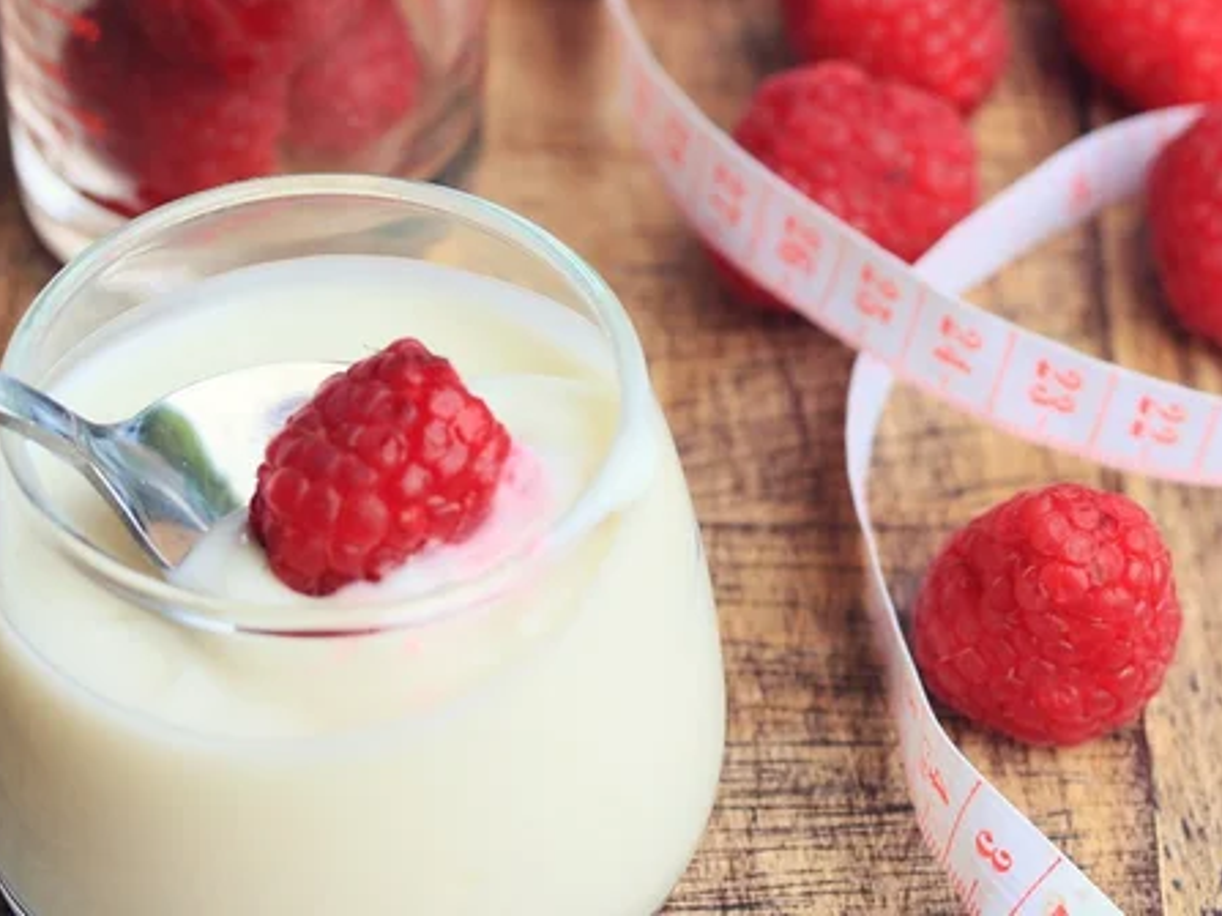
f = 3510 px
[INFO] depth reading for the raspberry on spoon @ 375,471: 10.3 inches
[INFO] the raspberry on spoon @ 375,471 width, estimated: 0.8 inches
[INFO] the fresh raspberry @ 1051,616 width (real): 0.9 inches
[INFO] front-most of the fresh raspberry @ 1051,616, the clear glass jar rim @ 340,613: The clear glass jar rim
